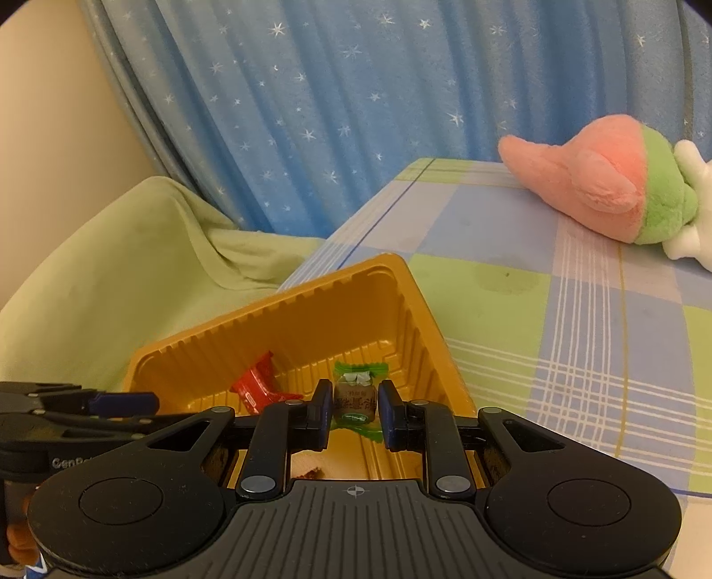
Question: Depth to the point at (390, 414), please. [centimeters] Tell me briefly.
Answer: The depth of the point at (390, 414) is 10.1 cm.

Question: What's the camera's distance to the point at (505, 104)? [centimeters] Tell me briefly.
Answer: The point at (505, 104) is at a depth of 42.9 cm.

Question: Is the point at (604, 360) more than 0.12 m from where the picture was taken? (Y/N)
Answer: Y

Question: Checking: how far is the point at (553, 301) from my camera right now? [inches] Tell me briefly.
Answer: Relative to the camera, the point at (553, 301) sits at a depth of 10.1 in.

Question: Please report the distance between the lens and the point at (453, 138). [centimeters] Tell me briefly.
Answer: The estimated depth of the point at (453, 138) from the camera is 51.7 cm.

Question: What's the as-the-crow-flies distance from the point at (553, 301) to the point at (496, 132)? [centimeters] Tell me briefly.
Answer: The real-world distance between the point at (553, 301) and the point at (496, 132) is approximately 37.3 cm.

